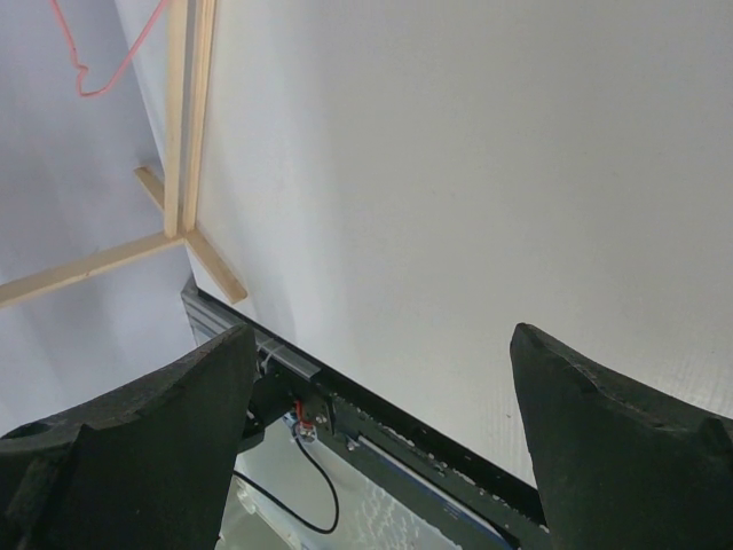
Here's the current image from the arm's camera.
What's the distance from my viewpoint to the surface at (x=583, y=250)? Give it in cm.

~30.8 cm

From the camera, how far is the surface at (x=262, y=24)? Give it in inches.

~17.6 in

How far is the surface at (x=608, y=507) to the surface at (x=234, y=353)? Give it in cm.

~9.0 cm

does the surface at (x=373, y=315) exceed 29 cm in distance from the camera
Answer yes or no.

yes

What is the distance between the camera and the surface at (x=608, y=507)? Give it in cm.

~8.3 cm

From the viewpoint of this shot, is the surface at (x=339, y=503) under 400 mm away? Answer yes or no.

no

